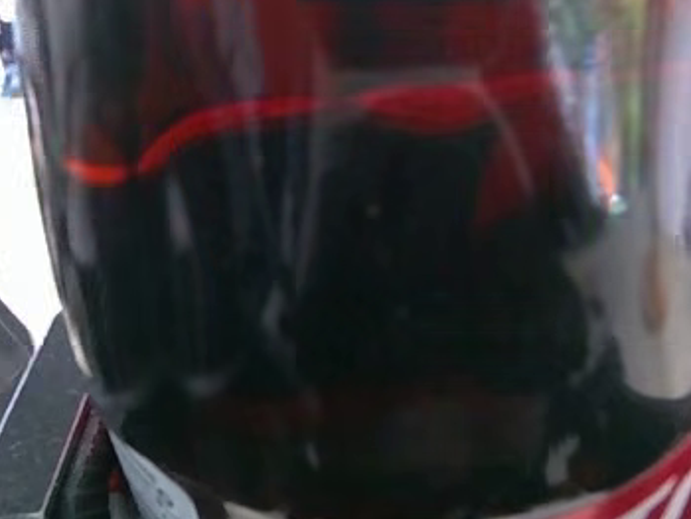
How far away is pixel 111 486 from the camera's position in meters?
0.065

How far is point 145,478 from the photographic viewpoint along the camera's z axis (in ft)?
0.201

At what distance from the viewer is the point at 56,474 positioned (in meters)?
0.059

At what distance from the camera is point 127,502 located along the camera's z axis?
0.067 meters
